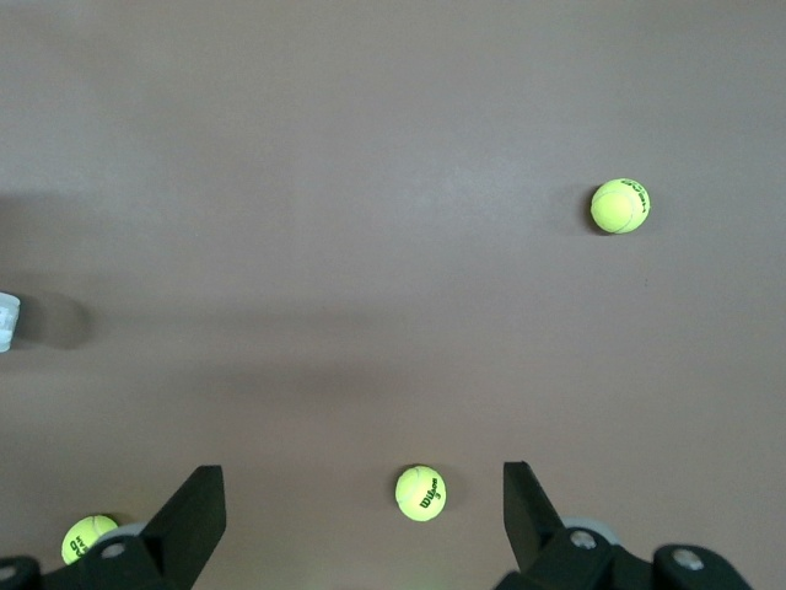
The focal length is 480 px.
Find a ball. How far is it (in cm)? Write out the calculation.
Position in the image: (421, 493)
Edges: (420, 465), (420, 521)
Size in the image = 521 - 465 = 56 px
Physical size ≈ 7.0 cm
Depth = focal length * physical size / size in the image = 480 * 7.0 / 56 = 60.0 cm
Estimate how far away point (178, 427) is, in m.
0.665
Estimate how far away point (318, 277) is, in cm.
63.7
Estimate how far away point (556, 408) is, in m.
0.657
